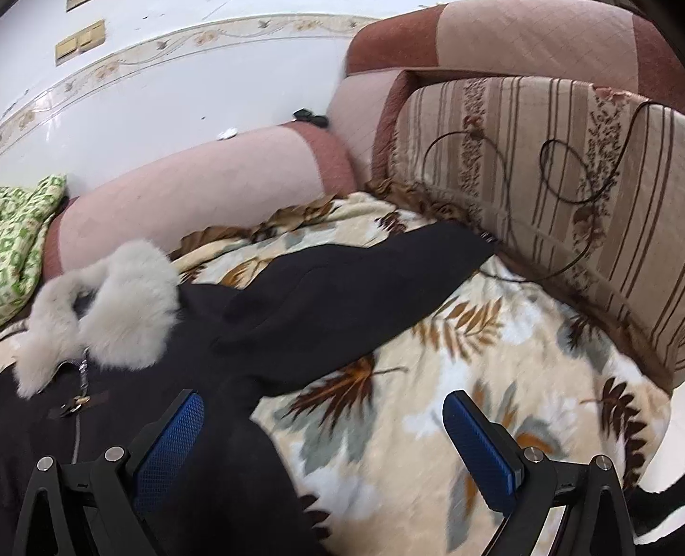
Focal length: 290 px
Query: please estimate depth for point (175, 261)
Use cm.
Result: about 48.9 cm
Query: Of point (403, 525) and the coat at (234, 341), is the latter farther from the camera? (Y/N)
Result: Y
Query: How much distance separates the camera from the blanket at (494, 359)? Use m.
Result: about 0.279 m
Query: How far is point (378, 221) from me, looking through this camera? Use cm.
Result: about 56.5 cm
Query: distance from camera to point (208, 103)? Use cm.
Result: about 65.1 cm
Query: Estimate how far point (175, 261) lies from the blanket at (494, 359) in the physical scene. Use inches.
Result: about 21.3 in
